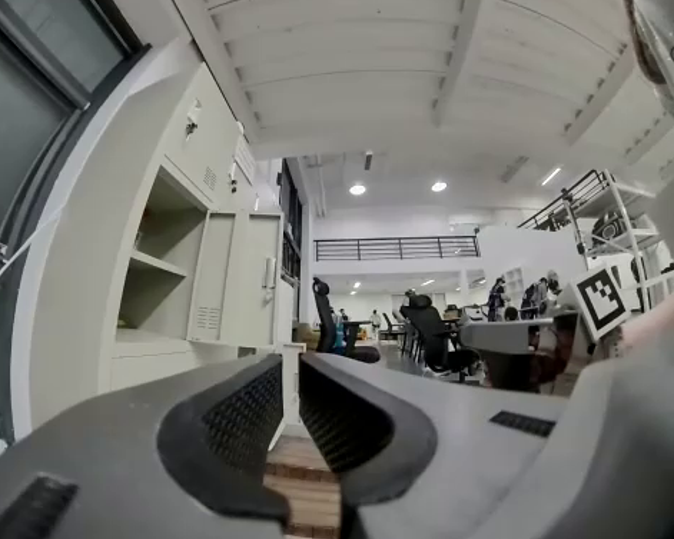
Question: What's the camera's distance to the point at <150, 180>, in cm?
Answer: 35.5

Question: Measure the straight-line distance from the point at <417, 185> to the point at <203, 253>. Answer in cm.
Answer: 650.9

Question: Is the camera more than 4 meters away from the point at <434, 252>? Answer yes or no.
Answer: Yes

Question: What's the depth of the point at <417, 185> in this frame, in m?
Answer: 5.986

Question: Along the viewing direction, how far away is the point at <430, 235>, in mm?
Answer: 6868

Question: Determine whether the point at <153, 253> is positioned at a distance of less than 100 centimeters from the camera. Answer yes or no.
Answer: Yes

